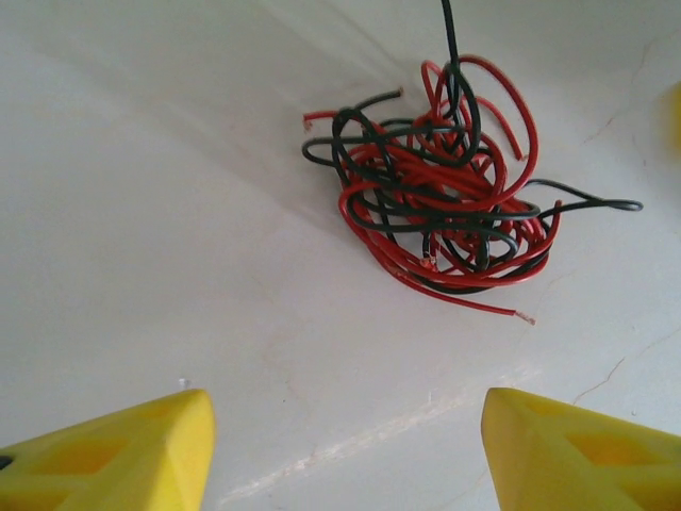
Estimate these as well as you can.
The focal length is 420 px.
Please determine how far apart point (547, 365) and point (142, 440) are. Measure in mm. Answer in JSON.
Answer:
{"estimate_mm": 228}
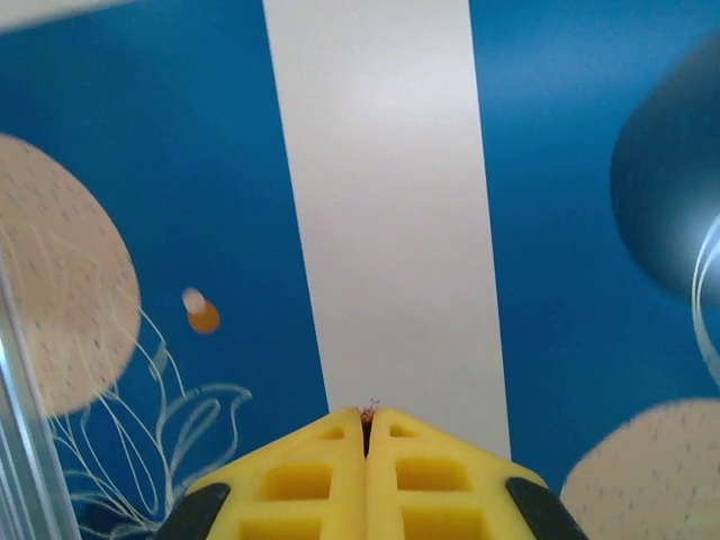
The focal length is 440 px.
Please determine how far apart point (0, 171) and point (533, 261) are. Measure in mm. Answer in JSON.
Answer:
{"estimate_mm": 391}
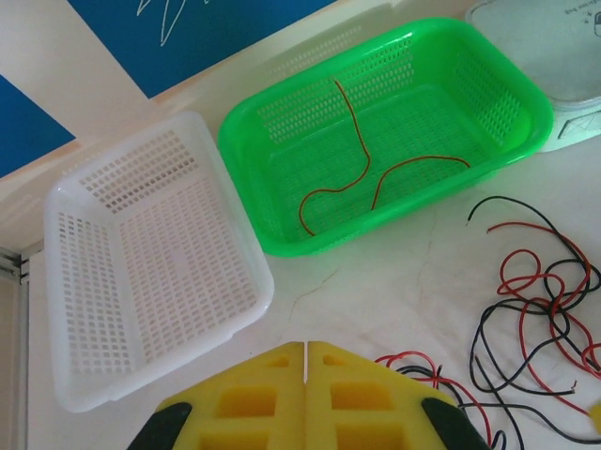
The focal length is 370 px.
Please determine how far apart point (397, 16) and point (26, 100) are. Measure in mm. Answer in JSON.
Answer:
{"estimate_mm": 558}
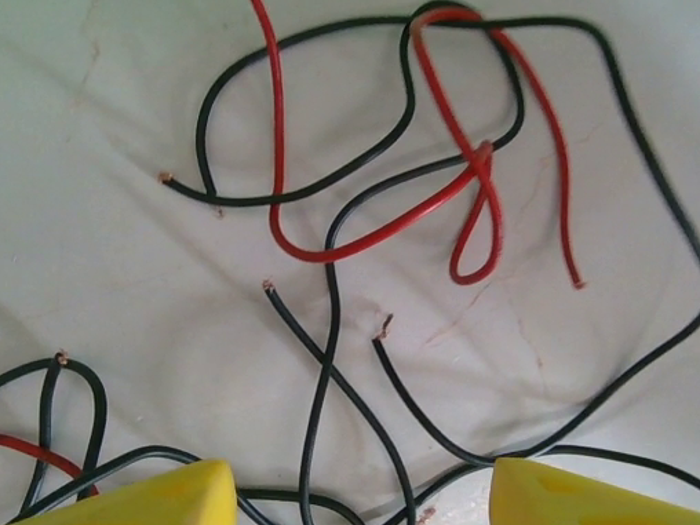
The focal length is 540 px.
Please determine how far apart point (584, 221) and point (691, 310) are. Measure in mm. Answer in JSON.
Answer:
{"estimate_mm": 57}
